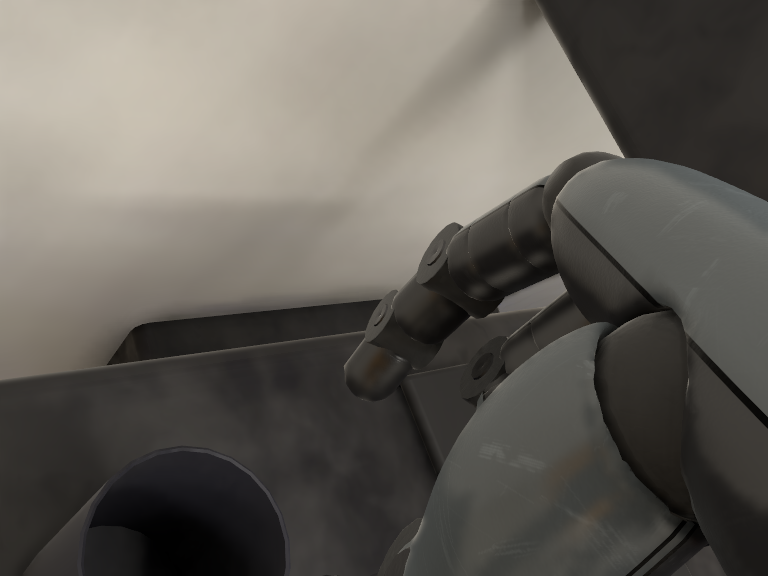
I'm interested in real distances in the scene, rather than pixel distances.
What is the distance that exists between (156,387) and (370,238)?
1.282 ft

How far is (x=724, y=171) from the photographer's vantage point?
0.358m

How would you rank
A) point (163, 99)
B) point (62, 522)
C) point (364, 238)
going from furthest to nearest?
1. point (364, 238)
2. point (163, 99)
3. point (62, 522)

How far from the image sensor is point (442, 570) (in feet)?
0.319

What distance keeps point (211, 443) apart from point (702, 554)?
380mm

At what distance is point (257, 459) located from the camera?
37.6 cm

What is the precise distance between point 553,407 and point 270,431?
0.318m

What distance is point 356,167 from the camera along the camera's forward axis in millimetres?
592

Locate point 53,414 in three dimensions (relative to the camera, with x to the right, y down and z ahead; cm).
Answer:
(-14.8, 5.7, 33.1)

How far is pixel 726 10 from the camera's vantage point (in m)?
0.352

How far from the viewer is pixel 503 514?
3.51 inches

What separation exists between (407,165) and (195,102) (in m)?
0.219

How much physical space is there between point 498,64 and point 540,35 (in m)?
0.035

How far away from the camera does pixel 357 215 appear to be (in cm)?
67.2

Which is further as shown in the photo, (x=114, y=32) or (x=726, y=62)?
(x=114, y=32)

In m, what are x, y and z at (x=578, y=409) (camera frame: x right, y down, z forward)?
(0.022, 0.014, 0.085)

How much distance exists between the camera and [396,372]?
0.624 ft

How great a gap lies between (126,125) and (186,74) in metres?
0.053

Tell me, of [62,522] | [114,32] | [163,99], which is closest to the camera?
[62,522]

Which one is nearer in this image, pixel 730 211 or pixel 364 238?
pixel 730 211

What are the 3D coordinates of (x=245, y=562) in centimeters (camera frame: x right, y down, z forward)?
(-5.2, 10.3, 27.6)

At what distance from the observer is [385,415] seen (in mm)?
436

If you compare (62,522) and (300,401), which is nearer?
(62,522)
